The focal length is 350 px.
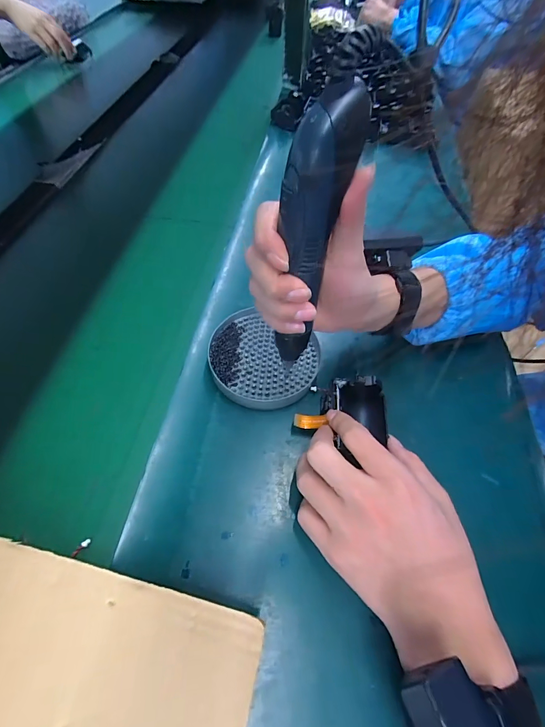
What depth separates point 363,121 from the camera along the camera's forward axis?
185mm

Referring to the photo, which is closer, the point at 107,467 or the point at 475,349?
the point at 107,467

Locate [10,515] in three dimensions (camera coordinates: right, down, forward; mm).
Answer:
(-215, 124, 293)

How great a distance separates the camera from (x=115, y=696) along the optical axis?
19.5cm

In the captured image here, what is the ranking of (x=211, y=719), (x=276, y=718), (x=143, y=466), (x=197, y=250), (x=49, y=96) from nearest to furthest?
(x=211, y=719)
(x=276, y=718)
(x=143, y=466)
(x=197, y=250)
(x=49, y=96)

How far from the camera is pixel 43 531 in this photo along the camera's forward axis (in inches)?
11.23

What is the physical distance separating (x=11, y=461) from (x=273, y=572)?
24.9 cm

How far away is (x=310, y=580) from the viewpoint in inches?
10.51

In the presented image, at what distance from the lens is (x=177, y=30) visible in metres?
1.030

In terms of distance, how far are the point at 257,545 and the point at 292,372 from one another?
156 mm

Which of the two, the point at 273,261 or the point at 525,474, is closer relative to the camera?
the point at 273,261

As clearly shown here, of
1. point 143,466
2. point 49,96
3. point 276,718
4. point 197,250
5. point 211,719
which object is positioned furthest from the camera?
point 49,96

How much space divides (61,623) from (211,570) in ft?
0.318

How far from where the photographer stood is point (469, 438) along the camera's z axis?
0.341 metres

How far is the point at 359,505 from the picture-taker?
23.2 cm

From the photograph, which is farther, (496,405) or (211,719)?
(496,405)

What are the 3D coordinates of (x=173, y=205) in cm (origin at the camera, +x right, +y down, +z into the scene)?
(-15.5, -24.8, 53.8)

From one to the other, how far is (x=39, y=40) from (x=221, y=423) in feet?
3.599

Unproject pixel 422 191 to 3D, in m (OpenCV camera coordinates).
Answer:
(0.255, -0.291, 0.574)

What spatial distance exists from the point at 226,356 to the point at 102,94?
1.023 metres

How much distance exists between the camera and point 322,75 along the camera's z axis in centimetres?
71.3

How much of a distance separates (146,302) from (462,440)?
383mm

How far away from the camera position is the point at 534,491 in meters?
0.317
